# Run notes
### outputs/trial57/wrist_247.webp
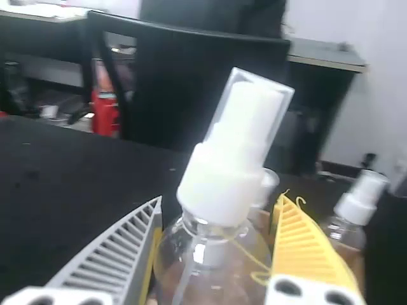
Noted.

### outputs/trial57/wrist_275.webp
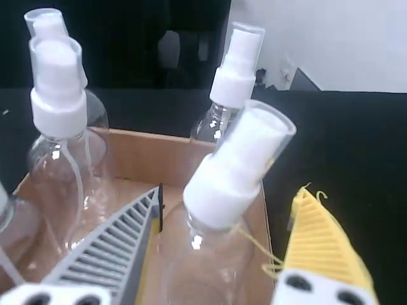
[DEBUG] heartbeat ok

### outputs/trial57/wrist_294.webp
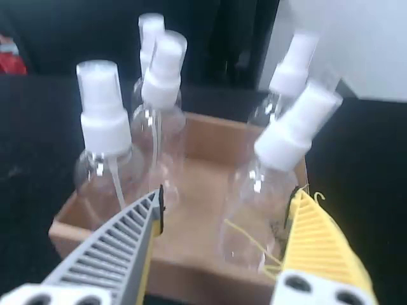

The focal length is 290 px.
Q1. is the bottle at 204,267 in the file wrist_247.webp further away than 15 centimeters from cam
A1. no

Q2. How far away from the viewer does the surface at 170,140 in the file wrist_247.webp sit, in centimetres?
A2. ~66.0 centimeters

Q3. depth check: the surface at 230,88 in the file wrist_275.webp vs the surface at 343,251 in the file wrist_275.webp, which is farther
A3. the surface at 230,88 in the file wrist_275.webp

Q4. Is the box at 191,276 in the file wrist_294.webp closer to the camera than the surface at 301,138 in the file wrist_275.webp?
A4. yes

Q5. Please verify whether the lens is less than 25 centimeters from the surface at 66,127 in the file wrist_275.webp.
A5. yes

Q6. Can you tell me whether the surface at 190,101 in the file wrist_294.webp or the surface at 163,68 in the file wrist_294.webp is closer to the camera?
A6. the surface at 163,68 in the file wrist_294.webp

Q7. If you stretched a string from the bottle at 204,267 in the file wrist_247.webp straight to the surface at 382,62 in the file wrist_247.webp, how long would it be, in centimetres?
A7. ~170.6 centimeters

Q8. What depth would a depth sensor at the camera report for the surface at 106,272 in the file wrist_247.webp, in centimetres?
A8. ~8.5 centimeters

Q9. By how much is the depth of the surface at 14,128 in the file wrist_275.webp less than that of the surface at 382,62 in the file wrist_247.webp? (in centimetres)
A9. 112.6 centimeters

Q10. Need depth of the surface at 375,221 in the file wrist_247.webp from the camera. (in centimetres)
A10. ~40.9 centimeters

